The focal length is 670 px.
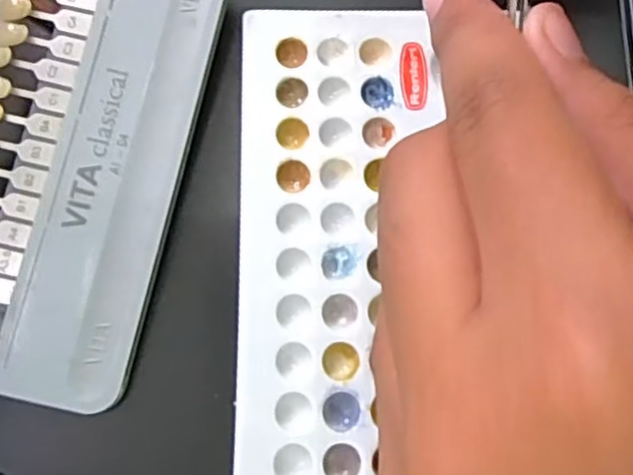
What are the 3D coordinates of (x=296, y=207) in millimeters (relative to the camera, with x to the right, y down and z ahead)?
(-6, -9, 201)

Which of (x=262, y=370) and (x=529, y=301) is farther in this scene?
(x=262, y=370)

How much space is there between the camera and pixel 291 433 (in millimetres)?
187

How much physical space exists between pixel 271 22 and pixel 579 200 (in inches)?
5.97

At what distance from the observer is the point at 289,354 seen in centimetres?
19.2

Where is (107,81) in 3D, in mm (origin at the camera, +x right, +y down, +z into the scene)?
(-63, -47, 200)

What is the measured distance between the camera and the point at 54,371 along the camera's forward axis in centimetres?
19.2

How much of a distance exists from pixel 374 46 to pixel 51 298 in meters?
0.125

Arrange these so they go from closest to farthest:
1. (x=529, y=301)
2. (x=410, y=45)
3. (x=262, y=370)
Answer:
1. (x=529, y=301)
2. (x=262, y=370)
3. (x=410, y=45)

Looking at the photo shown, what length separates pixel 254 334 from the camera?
7.59 inches

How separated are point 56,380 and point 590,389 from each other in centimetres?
16.0

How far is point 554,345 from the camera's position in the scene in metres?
0.075

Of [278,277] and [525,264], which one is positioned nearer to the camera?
[525,264]

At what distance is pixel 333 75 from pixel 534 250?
140 mm

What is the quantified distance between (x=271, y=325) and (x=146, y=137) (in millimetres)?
67

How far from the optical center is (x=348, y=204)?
7.90 inches

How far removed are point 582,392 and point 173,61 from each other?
0.164 m

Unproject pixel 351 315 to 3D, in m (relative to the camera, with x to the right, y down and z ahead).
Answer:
(0.010, 0.023, 0.196)

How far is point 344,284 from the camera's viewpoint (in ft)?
0.644

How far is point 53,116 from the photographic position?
202 millimetres

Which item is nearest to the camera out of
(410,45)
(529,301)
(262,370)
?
(529,301)

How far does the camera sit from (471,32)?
111 mm
